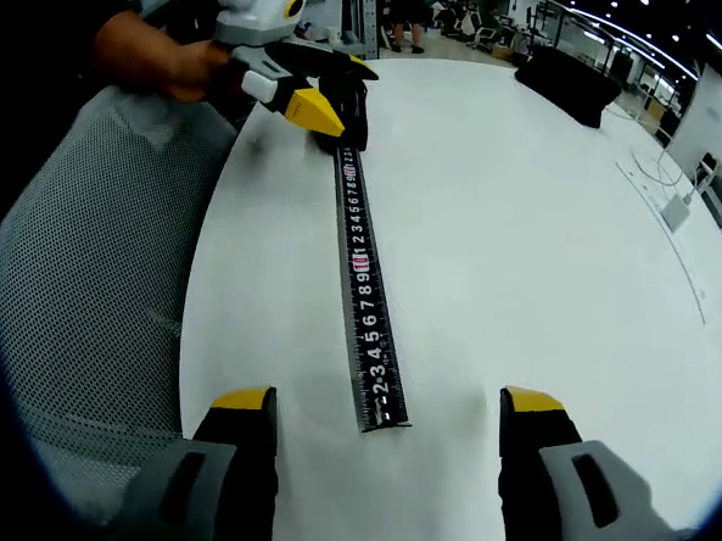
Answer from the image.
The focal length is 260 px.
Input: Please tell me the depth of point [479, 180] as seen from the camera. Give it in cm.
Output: 21.7 cm
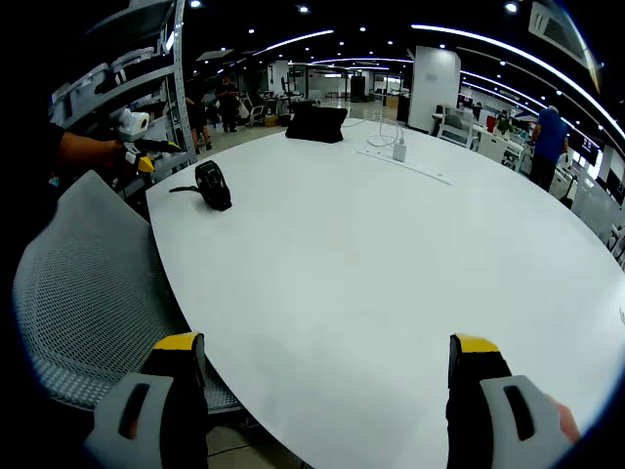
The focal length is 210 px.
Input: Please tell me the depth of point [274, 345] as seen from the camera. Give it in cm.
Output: 18.6 cm
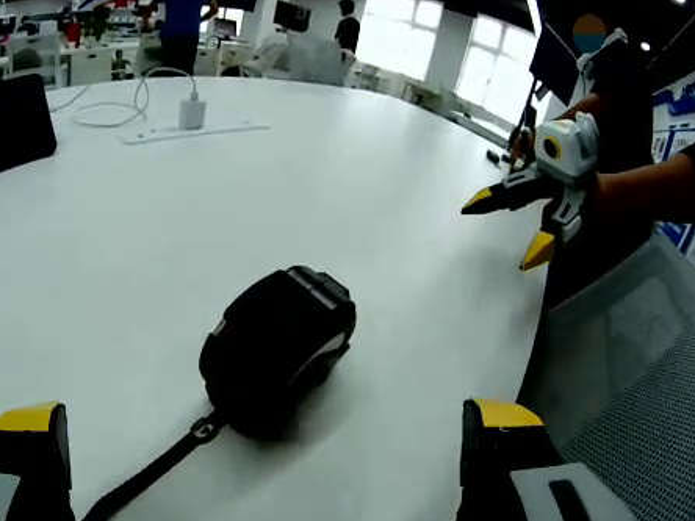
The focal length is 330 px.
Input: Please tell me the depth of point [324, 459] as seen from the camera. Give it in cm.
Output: 17.2 cm
